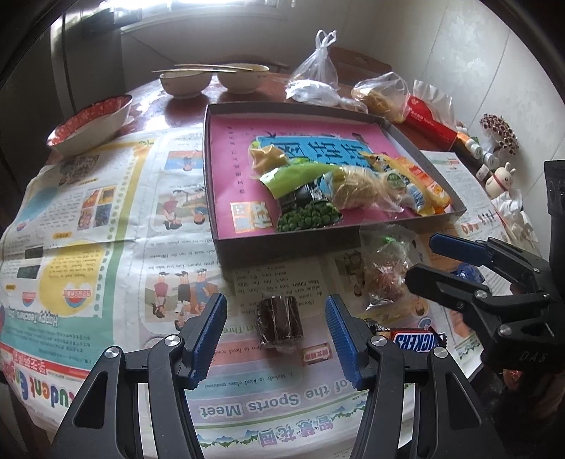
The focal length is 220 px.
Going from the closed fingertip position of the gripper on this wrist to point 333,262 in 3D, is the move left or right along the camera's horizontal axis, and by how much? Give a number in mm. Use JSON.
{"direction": "right", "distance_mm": 47}

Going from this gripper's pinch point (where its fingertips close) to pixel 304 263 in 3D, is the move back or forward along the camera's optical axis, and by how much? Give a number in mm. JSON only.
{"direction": "forward", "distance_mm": 43}

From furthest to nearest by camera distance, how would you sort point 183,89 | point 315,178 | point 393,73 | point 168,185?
point 393,73 > point 183,89 > point 168,185 > point 315,178

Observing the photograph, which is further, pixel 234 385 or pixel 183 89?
pixel 183 89

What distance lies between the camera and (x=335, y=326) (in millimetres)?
99

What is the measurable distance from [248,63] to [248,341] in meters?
1.328

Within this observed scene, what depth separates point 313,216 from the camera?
162 mm

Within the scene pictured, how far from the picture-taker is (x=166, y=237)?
166mm

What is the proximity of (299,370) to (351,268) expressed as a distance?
94 millimetres

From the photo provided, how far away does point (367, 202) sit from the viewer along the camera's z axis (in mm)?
182

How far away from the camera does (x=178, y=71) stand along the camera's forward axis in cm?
31.3

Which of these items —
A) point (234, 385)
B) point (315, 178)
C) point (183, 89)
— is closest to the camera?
point (234, 385)

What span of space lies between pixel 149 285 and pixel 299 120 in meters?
0.296

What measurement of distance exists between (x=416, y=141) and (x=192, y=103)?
1.633 feet

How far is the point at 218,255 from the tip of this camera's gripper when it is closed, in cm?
4.8

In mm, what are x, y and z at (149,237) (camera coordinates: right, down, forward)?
(-110, -4, 163)

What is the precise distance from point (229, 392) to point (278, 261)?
10.4 centimetres

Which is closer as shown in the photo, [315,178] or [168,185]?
[315,178]

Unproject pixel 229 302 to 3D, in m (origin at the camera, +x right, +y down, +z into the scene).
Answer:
(-0.034, 0.042, 0.145)

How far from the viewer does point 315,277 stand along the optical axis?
168 mm

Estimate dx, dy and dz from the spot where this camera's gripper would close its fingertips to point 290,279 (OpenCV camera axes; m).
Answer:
(0.010, -0.006, 0.034)

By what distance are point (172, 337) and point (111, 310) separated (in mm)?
95

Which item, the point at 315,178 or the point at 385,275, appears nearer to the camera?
the point at 385,275

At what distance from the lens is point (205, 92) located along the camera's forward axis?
0.378 metres

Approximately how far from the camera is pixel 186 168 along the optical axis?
0.217m

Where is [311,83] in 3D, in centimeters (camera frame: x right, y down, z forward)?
(6.6, -31.5, 34.5)

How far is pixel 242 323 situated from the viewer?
0.139 meters
